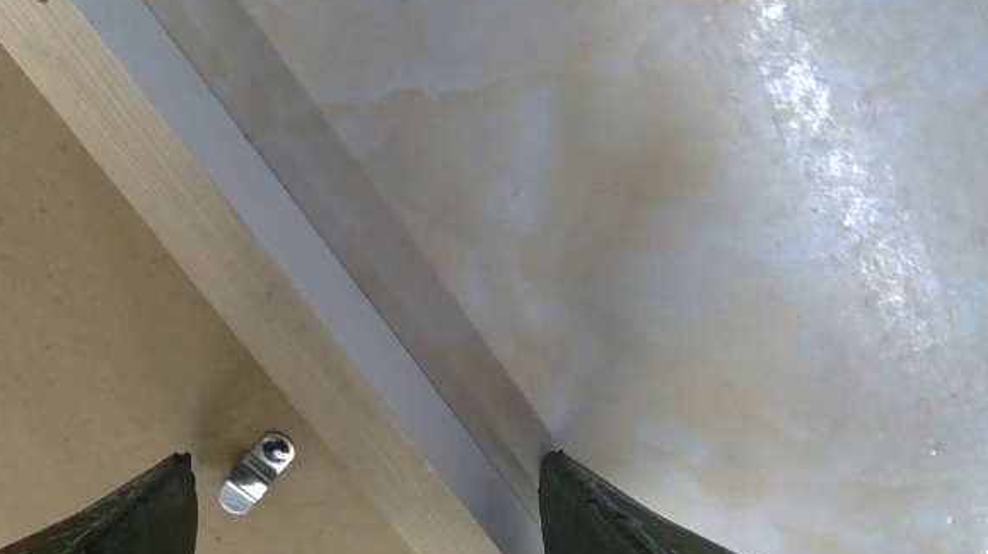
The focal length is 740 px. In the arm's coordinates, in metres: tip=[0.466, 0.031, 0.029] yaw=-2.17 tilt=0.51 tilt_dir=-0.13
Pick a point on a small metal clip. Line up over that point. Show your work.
Small metal clip: at (268, 457)
Spot straight below the gripper: (368, 466)
Error right in the image ≈ -0.022 m
Error up in the image ≈ -0.003 m
Image right, in the arm's axes = (cos(yaw), sin(yaw)) = (cos(-2.17), sin(-2.17)) = (-0.564, -0.826)
Image up, in the arm's axes = (-sin(yaw), cos(yaw)) = (0.826, -0.564)
Move = error right × image right + error up × image up = -0.022 × (-0.564, -0.826) + (-0.003) × (0.826, -0.564) = (0.010, 0.020) m
Goal = tip + move = (0.466, 0.031) + (0.010, 0.020) = (0.476, 0.051) m
Length of the move = √(0.010² + 0.020²) = 0.022 m
Already lined up (within 0.02 m)? 0.022 ≥ 0.02, so no
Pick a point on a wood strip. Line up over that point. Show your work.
Wood strip: at (92, 74)
Spot straight below the gripper: (368, 466)
Error right in the image ≈ -0.040 m
Error up in the image ≈ 0.074 m
Image right, in the arm's axes = (cos(yaw), sin(yaw)) = (cos(-2.17), sin(-2.17)) = (-0.564, -0.826)
Image up, in the arm's axes = (-sin(yaw), cos(yaw)) = (0.826, -0.564)
Move = error right × image right + error up × image up = -0.040 × (-0.564, -0.826) + 0.074 × (0.826, -0.564) = (0.084, -0.009) m
Goal = tip + move = (0.466, 0.031) + (0.084, -0.009) = (0.550, 0.022) m
Length of the move = √(0.084² + (-0.009)²) = 0.084 m
Already lined up (within 0.02 m)? 0.084 ≥ 0.02, so no
